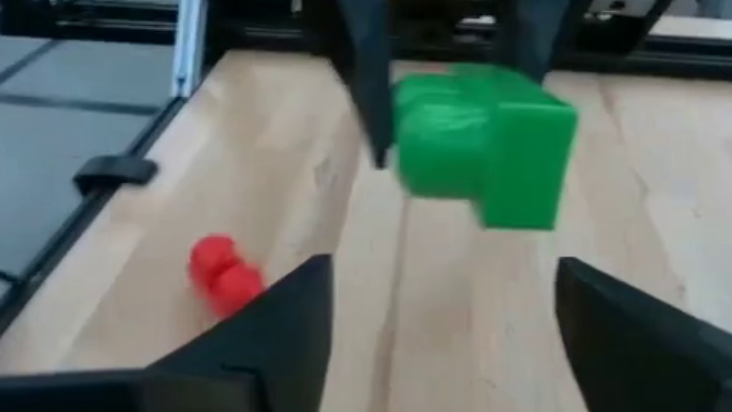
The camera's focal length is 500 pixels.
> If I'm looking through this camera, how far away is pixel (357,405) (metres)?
0.269 m
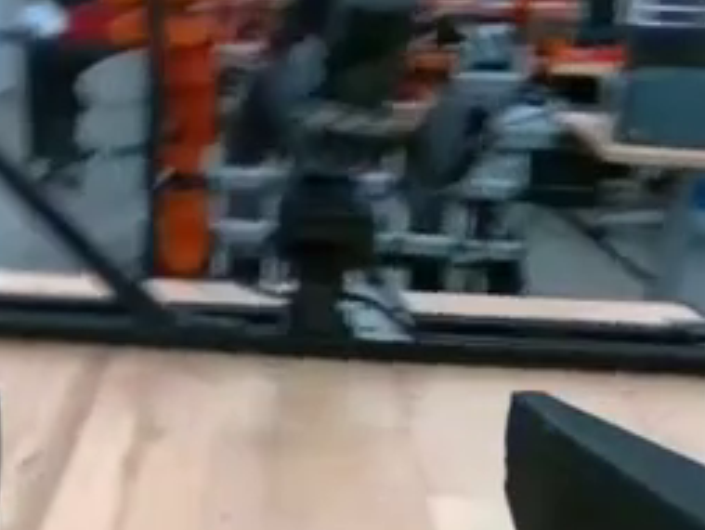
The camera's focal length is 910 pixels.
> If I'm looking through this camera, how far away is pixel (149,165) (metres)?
2.772 m
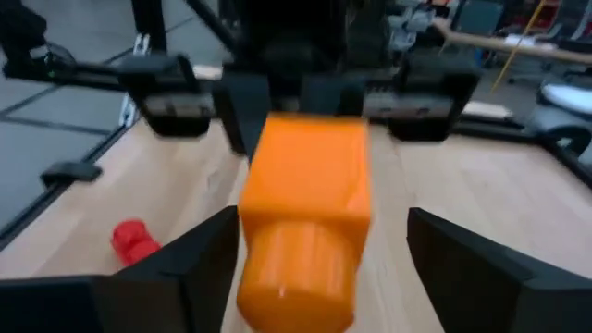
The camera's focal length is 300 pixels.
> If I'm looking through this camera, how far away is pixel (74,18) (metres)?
3.313 m
